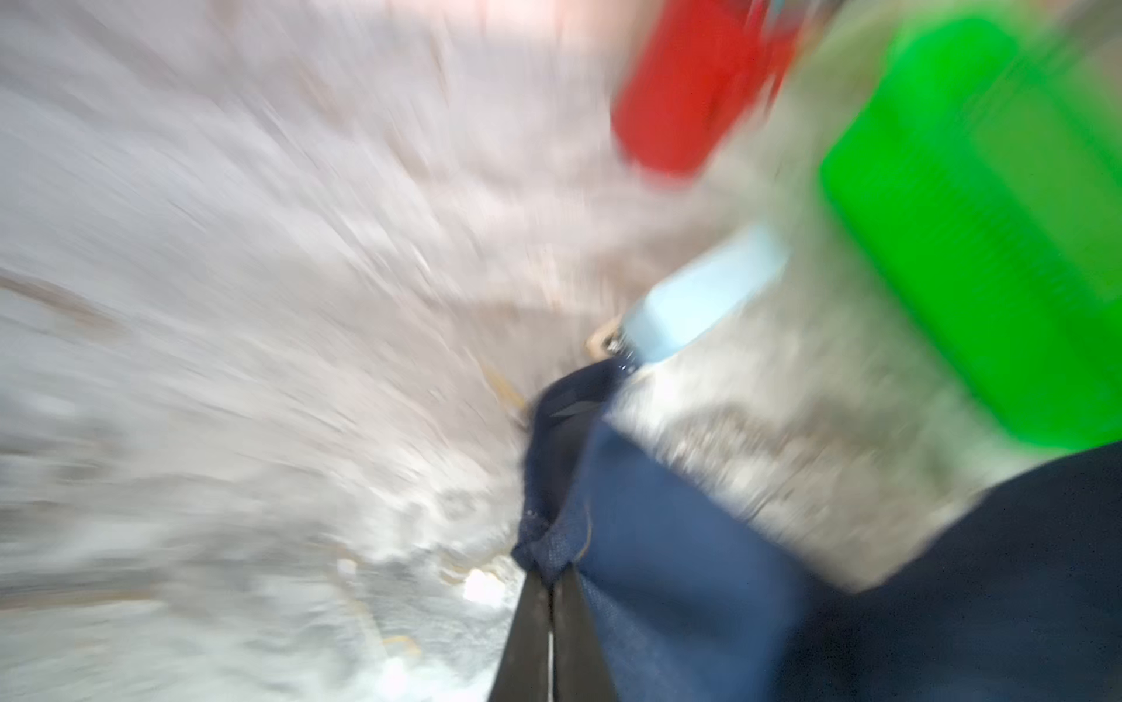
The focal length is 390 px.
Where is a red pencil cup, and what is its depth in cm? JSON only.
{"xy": [714, 62], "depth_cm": 22.5}
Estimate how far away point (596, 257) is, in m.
0.279
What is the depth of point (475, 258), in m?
0.255
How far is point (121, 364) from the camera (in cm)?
18.9
